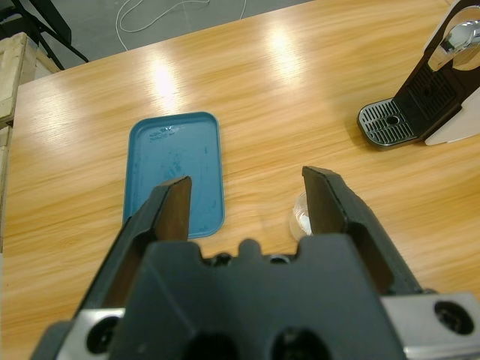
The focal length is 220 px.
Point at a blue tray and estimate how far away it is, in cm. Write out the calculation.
Position in the image: (172, 146)
Edges: (127, 175), (221, 175)
Size in the image = 221 - 127 = 94 px
Actual size ~ 17.1 cm
Depth = focal length * actual size / size in the image = 220 * 17.1 / 94 = 40.0 cm
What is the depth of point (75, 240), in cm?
37.8
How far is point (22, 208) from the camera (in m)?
0.405
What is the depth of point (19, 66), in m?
0.716
